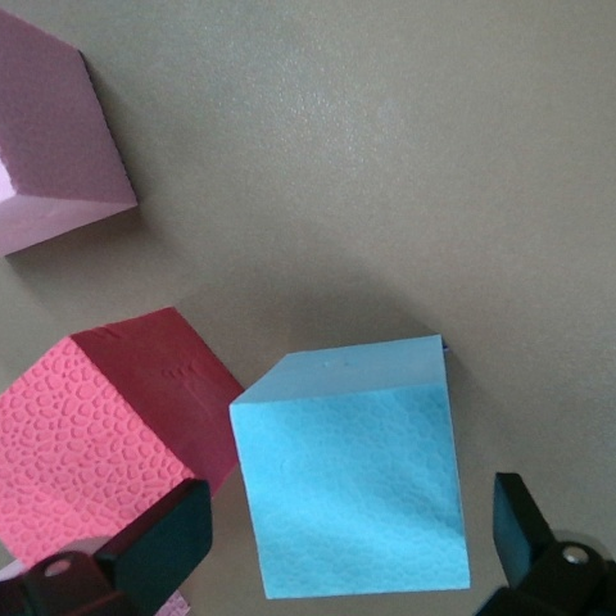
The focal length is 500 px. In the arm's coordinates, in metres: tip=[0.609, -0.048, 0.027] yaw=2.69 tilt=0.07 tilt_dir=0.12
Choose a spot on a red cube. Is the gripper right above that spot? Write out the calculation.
Red cube: pixel (90, 435)
Spot straight below the gripper: (351, 501)
Offset right in the picture: about -0.070 m
Offset up in the picture: about 0.032 m
Picture right, in the arm's axes = (cos(yaw), sin(yaw)) = (cos(2.69), sin(2.69)) = (-0.900, 0.436)
Picture up, in the arm's axes = (-sin(yaw), cos(yaw)) = (-0.436, -0.900)
Move = offset right * picture right + offset up * picture up = -0.070 * (-0.900, 0.436) + 0.032 * (-0.436, -0.900) = (0.049, -0.059) m
Goal = tip + move = (0.609, -0.048) + (0.049, -0.059) = (0.658, -0.107) m
Distance to move = sqrt(0.049^2 + (-0.059)^2) = 0.077 m
Lined up (within 0.02 m)? 0.077 >= 0.02, so no
